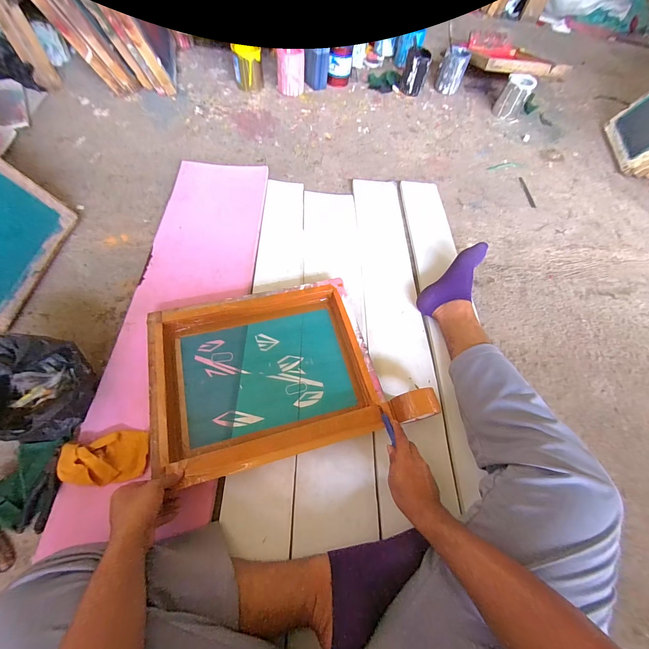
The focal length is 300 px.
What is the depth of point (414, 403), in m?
0.600
